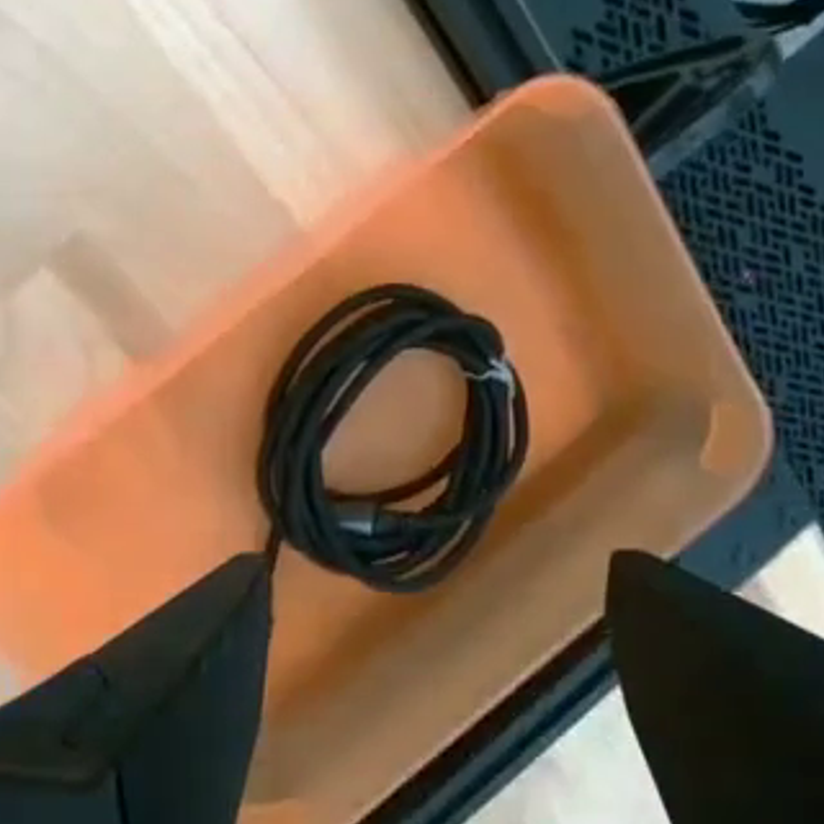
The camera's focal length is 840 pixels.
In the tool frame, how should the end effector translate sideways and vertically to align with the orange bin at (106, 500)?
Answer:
left 8.3 centimeters, down 4.6 centimeters
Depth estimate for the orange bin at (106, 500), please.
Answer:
24.3 centimeters
